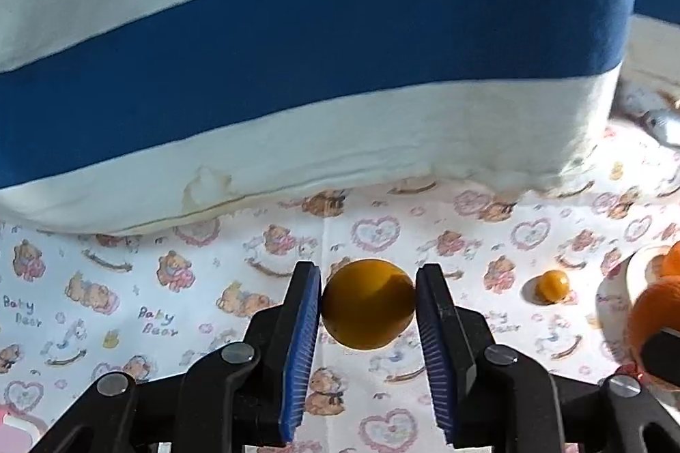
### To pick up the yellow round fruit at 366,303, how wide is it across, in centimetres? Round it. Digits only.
3

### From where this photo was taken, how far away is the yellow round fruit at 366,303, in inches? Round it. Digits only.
5

